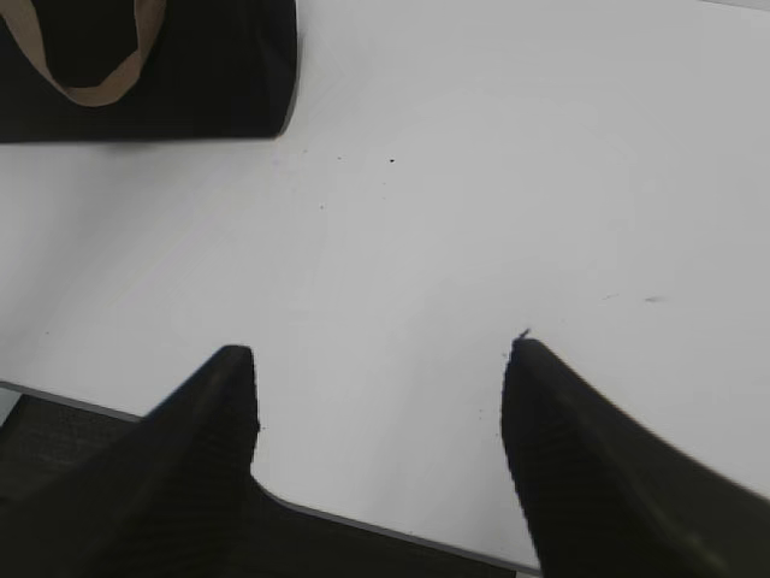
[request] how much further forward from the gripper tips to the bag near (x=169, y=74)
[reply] About 0.370 m.
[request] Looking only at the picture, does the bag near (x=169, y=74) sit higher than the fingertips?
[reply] Yes.
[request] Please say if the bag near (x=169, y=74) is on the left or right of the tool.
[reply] Left.
